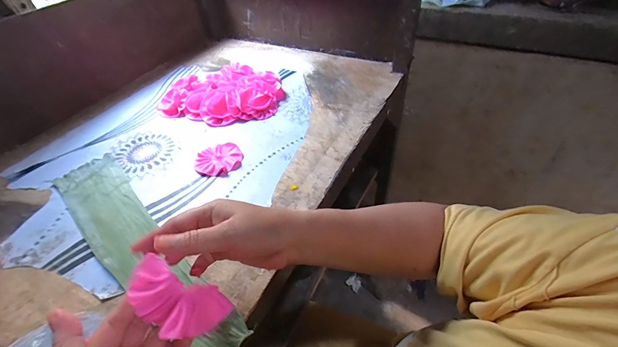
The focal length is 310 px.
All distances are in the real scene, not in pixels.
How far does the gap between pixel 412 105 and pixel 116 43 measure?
0.689 metres

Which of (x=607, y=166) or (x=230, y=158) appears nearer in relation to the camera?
(x=230, y=158)

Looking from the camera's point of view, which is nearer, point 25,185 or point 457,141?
point 25,185

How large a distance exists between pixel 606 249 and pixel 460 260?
10.9cm

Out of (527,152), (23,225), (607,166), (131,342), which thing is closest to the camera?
(131,342)

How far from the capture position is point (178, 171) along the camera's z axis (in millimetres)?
479

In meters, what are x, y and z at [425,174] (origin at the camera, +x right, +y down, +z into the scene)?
(0.331, 0.003, 0.887)

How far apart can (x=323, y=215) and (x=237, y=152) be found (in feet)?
0.829

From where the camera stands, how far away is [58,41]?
1.947ft

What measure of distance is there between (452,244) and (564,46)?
19.10 inches

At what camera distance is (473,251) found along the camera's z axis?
0.281 metres

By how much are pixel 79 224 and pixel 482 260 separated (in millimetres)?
480

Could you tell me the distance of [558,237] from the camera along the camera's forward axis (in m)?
0.226

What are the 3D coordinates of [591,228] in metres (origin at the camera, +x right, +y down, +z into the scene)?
(0.194, 0.038, 0.214)

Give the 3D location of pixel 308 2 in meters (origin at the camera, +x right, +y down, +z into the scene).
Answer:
(-0.001, -0.366, 0.670)

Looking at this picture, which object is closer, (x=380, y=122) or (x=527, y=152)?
(x=380, y=122)

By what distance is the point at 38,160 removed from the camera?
1.698ft

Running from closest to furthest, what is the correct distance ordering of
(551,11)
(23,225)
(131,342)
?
1. (131,342)
2. (23,225)
3. (551,11)

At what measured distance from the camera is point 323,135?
521 millimetres

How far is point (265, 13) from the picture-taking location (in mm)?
753

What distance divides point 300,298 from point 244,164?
29.9 cm

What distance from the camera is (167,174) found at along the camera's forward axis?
1.561 feet

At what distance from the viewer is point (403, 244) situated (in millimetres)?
316
